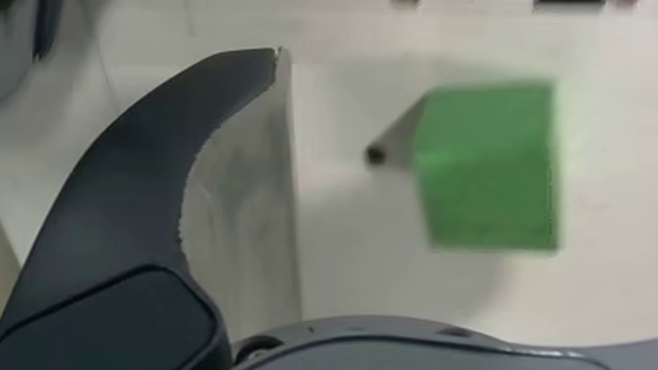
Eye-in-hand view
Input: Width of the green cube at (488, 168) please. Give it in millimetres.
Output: 41
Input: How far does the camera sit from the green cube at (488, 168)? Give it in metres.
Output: 0.19
